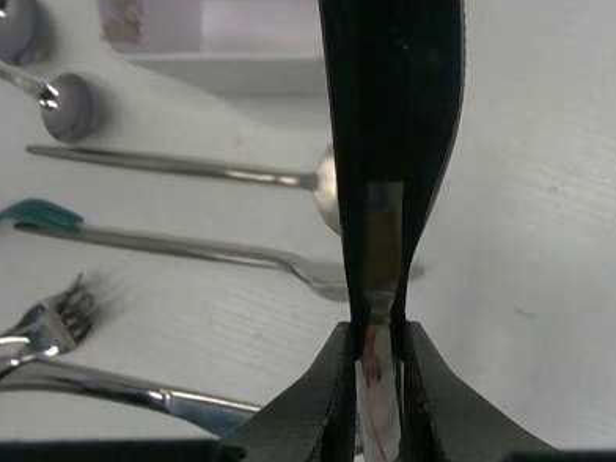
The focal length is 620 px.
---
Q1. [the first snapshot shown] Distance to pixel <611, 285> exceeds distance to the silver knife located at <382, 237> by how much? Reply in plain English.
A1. The depth offset of pixel <611, 285> relative to the silver knife located at <382, 237> is 13.2 cm.

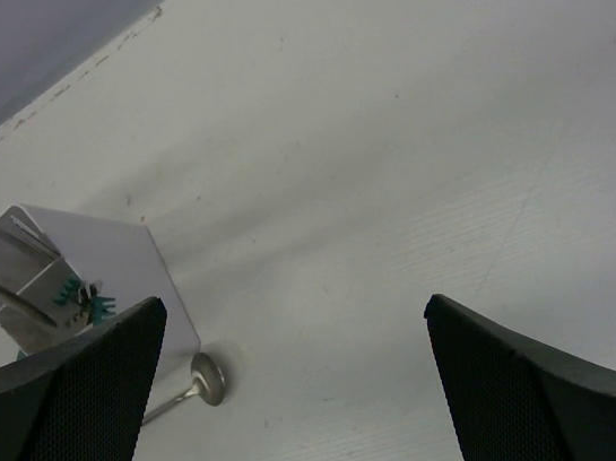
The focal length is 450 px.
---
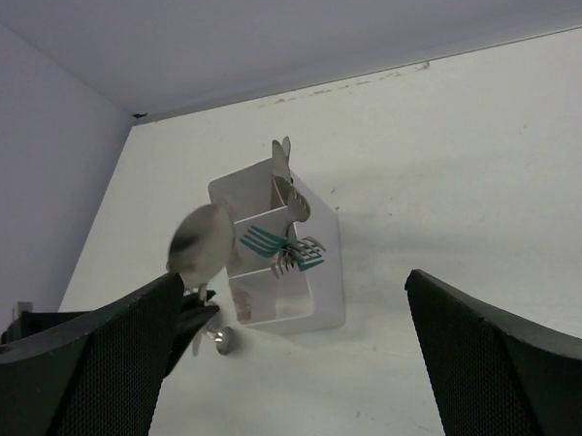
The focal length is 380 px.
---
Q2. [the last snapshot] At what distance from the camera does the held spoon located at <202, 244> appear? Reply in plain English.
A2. Seen from the camera, the held spoon located at <202, 244> lies at a depth of 21.6 cm.

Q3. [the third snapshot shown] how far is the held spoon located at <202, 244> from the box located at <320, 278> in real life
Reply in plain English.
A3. Going straight from the box located at <320, 278> to the held spoon located at <202, 244> covers 19.6 cm.

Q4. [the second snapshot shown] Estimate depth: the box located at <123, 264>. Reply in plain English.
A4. As far as I can tell, the box located at <123, 264> is 38.0 cm from the camera.

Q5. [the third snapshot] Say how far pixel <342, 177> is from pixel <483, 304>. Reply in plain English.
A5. Measured in 3D, the distance from pixel <342, 177> to pixel <483, 304> is 39.8 cm.

